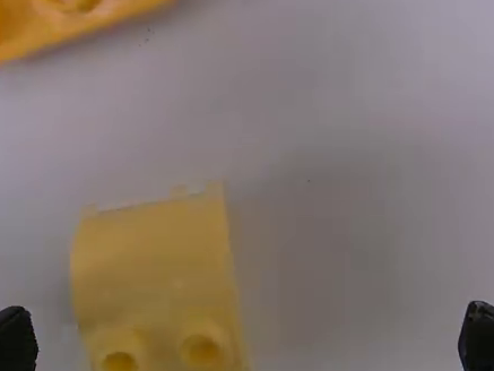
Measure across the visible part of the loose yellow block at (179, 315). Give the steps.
Real size ≈ 3.1 cm
Opposite edges: (79, 332), (238, 306)
Size in the image = sqrt((238 - 79)^2 + (332 - 306)^2) = 161 px
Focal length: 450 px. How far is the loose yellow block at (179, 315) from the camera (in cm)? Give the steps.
Distance from the camera = focal length * real size / size in the image = 450 * 3.1 / 161 = 8.7 cm
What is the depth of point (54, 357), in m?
0.108
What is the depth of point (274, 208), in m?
0.101
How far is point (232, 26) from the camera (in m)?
0.089
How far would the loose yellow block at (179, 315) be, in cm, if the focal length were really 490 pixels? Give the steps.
Distance from the camera = focal length * real size / size in the image = 490 * 3.1 / 161 = 9.4 cm
